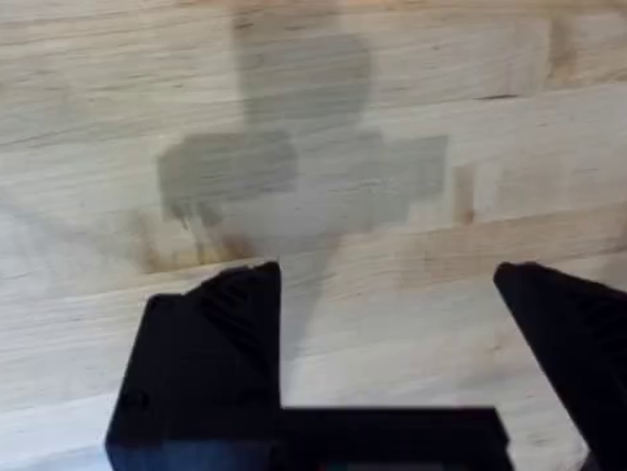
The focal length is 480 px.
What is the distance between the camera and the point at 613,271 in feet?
1.355

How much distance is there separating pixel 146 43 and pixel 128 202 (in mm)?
94

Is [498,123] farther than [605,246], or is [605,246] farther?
[605,246]

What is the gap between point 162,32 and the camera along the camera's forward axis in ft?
0.855

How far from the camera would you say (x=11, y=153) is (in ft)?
0.863

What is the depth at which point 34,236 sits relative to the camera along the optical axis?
28.3 cm

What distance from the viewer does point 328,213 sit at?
0.328m

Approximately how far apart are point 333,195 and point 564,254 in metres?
0.203

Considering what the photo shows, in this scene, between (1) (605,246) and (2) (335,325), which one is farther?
(1) (605,246)

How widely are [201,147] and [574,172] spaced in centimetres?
27.1

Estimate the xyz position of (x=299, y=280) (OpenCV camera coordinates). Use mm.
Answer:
(-10, 32, 342)

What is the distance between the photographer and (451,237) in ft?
1.183

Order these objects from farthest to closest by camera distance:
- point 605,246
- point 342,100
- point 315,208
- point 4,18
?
point 605,246 → point 315,208 → point 342,100 → point 4,18

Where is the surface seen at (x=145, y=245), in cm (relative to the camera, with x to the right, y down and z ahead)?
(-11.0, 0.6, 30.4)

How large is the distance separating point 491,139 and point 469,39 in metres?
0.069

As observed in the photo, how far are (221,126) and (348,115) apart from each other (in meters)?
0.081

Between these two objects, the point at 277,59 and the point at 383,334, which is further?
the point at 383,334

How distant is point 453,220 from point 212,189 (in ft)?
0.578

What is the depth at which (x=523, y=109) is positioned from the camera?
33.5cm

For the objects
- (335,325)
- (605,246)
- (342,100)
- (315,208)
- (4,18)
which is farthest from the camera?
(605,246)

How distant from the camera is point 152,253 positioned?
30.7cm

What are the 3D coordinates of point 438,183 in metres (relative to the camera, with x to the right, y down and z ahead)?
(0.087, -0.036, 0.341)

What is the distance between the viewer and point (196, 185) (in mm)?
297
